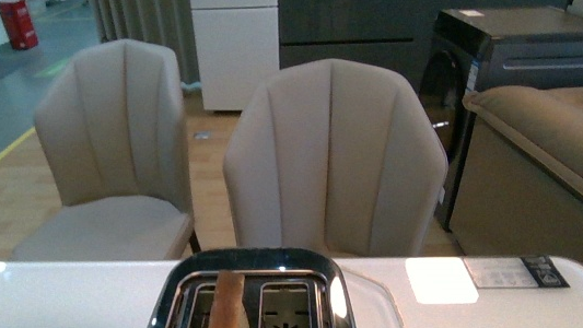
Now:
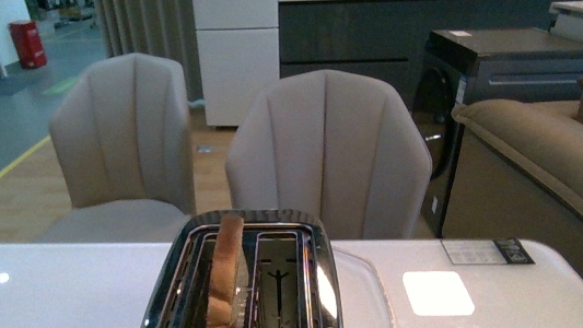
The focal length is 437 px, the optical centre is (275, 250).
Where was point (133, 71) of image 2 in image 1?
[123, 60]
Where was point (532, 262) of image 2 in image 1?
[566, 286]
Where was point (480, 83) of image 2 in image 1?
[494, 68]
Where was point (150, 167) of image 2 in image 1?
[143, 163]
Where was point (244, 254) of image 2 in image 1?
[246, 317]
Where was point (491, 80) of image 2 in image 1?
[505, 64]
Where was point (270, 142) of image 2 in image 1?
[272, 139]
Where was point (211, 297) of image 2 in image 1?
out of view
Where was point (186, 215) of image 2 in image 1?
[182, 214]
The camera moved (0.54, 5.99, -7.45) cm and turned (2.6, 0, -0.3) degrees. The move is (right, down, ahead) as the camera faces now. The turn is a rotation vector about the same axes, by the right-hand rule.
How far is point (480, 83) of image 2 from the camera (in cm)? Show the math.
Match in image 1: (494, 68)
Lens distortion: small
Corrected for the turn = (494, 68) rotated by (-2.6, 0, 0.3) degrees = (491, 92)
Parallax in x = 491 - 480 = 11 px
Pixels from centre = 491 - 275 = 216 px
Depth = (focal length * move right - pixels from centre * move ahead) / parallax = (437 * 0.54 - 216 * (-7.45)) / 11 = (235.98 - (-1609.2)) / 11 = 1845.18 / 11 = 167.7 cm
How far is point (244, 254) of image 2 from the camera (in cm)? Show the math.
Match in image 1: (246, 317)
Lens distortion: small
Corrected for the turn = (246, 317) rotated by (-2.6, 0, 0.3) degrees = (245, 337)
Parallax in y = 337 - 254 = 83 px
Pixels from centre = 337 - 250 = 87 px
Depth = (focal length * move down - pixels from centre * move ahead) / parallax = (437 * 5.99 - 87 * (-7.45)) / 83 = (2617.63 - (-648.15)) / 83 = 3265.78 / 83 = 39.3 cm
